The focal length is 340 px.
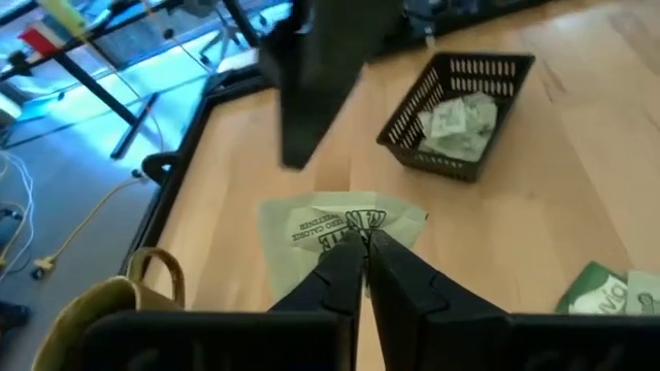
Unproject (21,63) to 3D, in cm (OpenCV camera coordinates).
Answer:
(-195.6, -78.8, 207.4)

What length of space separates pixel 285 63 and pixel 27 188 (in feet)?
13.291

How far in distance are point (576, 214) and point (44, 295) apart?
270.1 centimetres

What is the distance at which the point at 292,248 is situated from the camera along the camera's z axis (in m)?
0.118

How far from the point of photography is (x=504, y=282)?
0.913 ft

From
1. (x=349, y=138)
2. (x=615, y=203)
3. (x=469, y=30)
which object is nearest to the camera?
(x=615, y=203)

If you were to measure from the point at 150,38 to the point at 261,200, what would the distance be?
3.650 metres

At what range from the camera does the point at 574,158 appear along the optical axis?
31.7 cm

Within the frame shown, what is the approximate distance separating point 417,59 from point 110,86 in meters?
4.099

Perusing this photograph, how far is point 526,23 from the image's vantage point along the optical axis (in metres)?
0.456

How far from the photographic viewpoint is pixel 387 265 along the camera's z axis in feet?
0.269

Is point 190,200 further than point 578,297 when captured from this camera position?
Yes

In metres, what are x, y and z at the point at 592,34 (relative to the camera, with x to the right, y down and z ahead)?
(0.313, -0.186, 0.398)

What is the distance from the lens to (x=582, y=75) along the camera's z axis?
1.211ft

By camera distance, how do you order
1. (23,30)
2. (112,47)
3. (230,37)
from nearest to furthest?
(23,30)
(230,37)
(112,47)

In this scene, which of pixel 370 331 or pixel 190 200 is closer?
pixel 370 331

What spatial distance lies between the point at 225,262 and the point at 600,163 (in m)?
0.411

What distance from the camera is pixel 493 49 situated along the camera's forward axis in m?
0.450

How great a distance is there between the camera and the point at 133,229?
2.097 metres

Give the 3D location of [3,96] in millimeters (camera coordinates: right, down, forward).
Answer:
(-4138, -1165, 4158)

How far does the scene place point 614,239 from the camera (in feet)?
0.871

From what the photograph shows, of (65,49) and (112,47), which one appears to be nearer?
(65,49)

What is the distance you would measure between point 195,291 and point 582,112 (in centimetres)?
47.5
